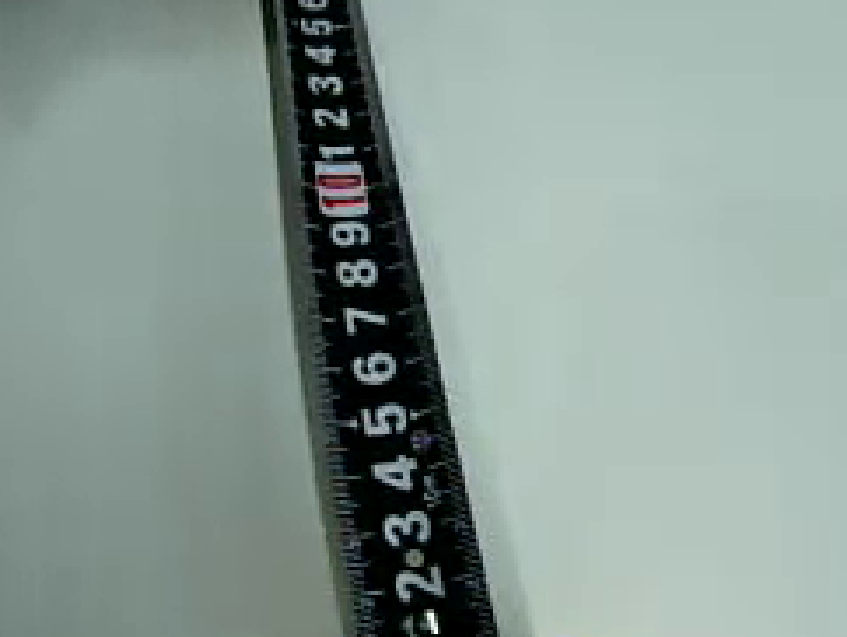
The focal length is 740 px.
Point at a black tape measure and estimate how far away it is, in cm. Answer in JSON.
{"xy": [425, 635], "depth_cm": 10.7}
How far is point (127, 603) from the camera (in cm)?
12.9
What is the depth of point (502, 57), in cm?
17.7
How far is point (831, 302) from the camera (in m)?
0.152
